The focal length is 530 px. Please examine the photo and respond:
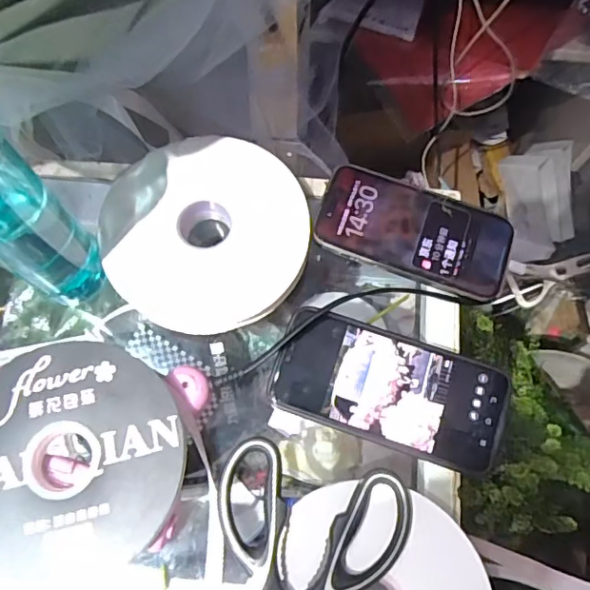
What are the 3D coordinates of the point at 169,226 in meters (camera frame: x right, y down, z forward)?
(-0.092, -0.051, 0.389)

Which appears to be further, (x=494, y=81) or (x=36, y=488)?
(x=494, y=81)

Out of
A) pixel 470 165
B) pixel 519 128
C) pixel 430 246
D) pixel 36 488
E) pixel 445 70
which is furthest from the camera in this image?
pixel 519 128

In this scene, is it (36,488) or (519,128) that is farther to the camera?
(519,128)

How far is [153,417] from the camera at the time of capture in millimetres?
336

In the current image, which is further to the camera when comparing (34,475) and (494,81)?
(494,81)

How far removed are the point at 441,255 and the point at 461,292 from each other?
0.032m

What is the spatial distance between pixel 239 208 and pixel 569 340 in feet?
3.317

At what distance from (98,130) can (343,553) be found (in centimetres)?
37.4

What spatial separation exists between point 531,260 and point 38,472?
0.936 metres

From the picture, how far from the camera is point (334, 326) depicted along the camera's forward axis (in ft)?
1.250

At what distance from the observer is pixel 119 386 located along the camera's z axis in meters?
0.343

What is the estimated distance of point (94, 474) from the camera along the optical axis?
32.5 cm

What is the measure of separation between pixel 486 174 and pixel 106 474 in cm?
102.5

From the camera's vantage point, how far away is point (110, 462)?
328mm

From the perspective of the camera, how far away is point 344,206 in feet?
1.344

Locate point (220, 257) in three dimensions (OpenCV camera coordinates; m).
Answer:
(-0.055, -0.028, 0.389)

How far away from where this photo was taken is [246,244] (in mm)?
391

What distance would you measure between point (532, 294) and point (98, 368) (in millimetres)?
898

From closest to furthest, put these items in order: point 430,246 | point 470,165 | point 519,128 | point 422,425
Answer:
point 422,425, point 430,246, point 470,165, point 519,128

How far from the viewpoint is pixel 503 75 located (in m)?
0.721

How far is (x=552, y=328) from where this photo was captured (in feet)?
3.836

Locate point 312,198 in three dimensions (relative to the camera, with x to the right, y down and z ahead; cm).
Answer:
(1.4, -7.8, 42.8)
